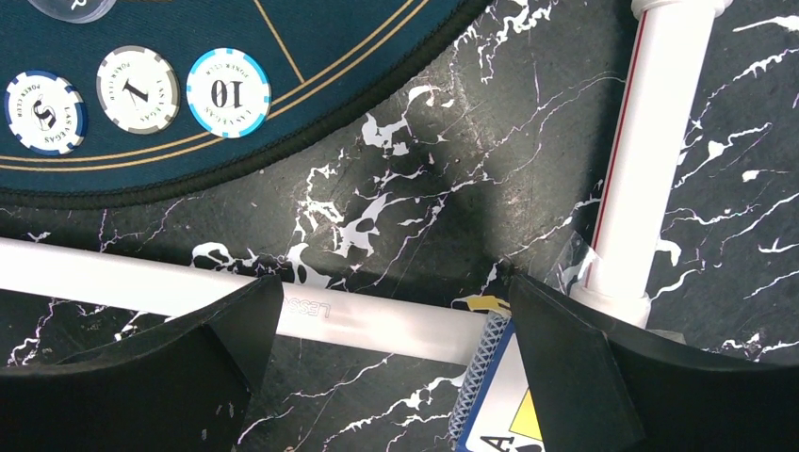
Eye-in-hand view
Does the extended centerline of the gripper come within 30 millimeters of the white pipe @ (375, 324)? no
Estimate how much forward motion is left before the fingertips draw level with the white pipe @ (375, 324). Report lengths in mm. 8 millimeters
